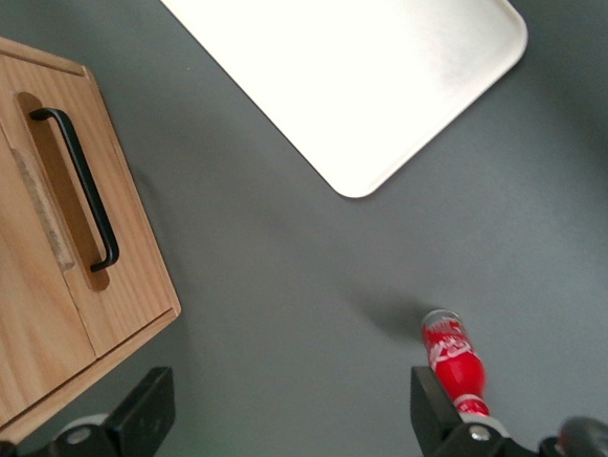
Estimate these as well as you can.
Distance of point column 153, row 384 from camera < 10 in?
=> Yep
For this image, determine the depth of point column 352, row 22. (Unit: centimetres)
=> 45.6
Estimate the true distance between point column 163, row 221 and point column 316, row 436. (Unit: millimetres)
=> 365
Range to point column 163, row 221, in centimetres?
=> 54.4
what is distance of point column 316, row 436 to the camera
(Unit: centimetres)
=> 56.0
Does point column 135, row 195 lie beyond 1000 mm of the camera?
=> Nope
